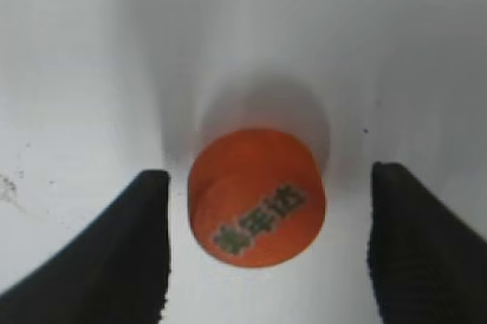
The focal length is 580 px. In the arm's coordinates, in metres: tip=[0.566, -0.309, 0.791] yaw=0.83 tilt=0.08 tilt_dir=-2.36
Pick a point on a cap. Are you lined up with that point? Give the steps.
Cap: at (257, 212)
Where the gripper would land: (271, 212)
Gap right in the picture ≈ -0.002 m
Gap up in the picture ≈ 0.005 m
Picture right, in the arm's axes = (cos(yaw), sin(yaw)) = (cos(0.83), sin(0.83)) = (0.675, 0.738)
Picture up, in the arm's axes = (-sin(yaw), cos(yaw)) = (-0.738, 0.675)
Move = gap right × picture right + gap up × picture up = -0.002 × (0.675, 0.738) + 0.005 × (-0.738, 0.675) = (-0.005, 0.002) m
New position = tip + move = (0.566, -0.309) + (-0.005, 0.002) = (0.561, -0.307) m
Length of the move = √((-0.005)² + 0.002²) = 0.005 m
Lined up (within 0.02 m)? 0.005 < 0.02, so yes
